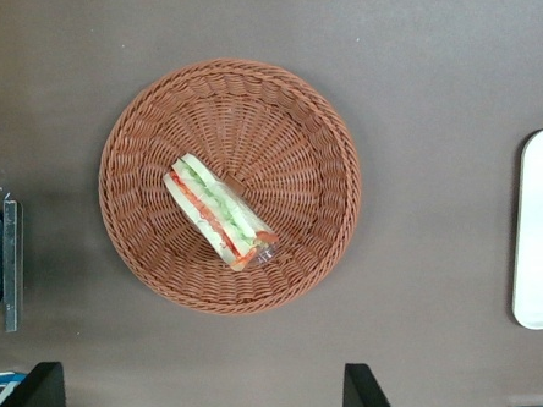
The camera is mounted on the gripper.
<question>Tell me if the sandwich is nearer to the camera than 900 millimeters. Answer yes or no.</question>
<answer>yes</answer>
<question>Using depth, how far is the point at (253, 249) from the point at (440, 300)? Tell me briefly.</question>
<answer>The distance is about 302 millimeters.</answer>
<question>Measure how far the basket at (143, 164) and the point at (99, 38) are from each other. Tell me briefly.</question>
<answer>About 151 millimeters.</answer>
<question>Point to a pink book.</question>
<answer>I don't see any pink book in this image.</answer>
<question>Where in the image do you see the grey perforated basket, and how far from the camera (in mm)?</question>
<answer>I don't see any grey perforated basket in this image.</answer>
